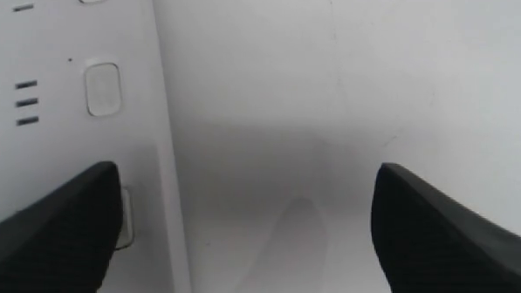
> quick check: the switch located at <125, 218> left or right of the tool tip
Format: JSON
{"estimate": "left"}
